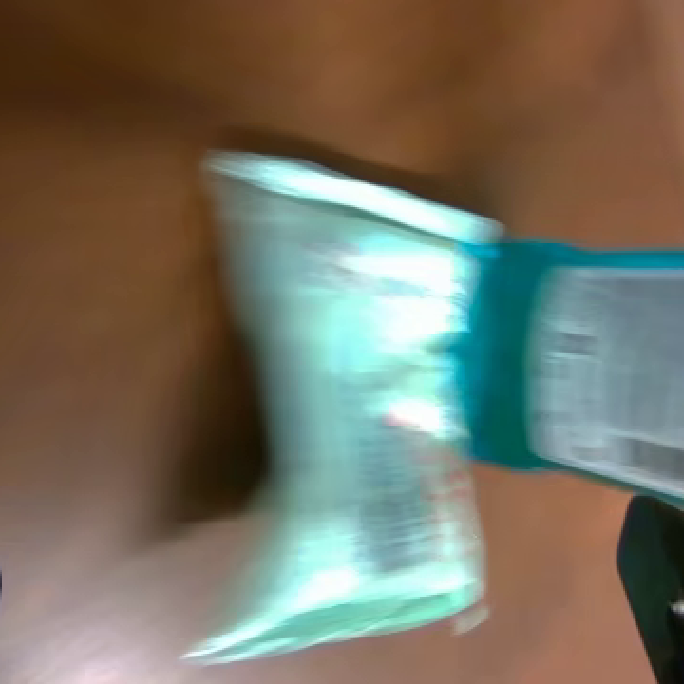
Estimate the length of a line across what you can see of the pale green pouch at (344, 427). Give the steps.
Real size ≈ 12.8 cm
Opposite edges: (336, 638), (354, 179)
Size in pixels = √((354 − 336)² + (638 − 179)²) = 459 px
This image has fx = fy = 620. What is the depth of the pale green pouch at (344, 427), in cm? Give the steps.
Depth = focal length × real size ÷ size in pixels = 620 × 12.8 ÷ 459 = 17.3 cm
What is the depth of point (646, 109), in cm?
27.8
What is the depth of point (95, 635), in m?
0.158
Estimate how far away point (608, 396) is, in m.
0.167
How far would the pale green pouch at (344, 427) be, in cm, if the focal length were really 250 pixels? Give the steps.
Depth = focal length × real size ÷ size in pixels = 250 × 12.8 ÷ 459 = 7.0 cm
